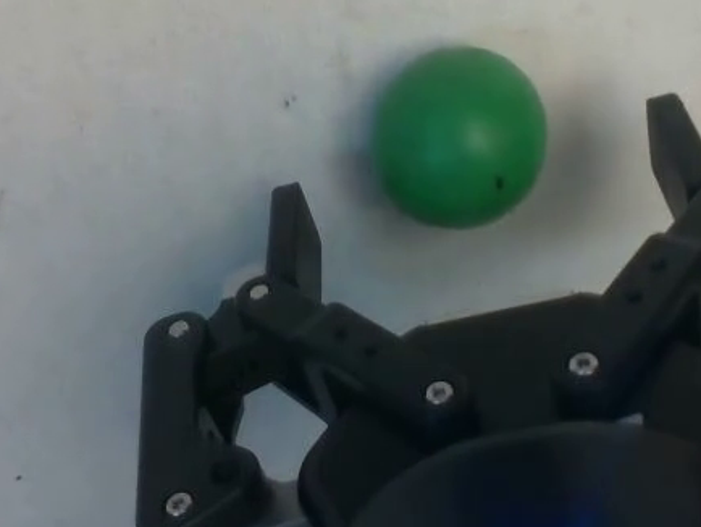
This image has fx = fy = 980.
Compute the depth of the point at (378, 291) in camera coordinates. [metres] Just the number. 0.293
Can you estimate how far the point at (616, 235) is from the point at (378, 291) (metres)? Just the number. 0.072
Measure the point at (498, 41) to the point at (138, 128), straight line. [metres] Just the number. 0.094
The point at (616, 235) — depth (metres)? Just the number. 0.291
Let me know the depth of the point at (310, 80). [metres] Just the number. 0.251
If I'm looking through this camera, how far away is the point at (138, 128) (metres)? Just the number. 0.253
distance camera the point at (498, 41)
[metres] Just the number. 0.252
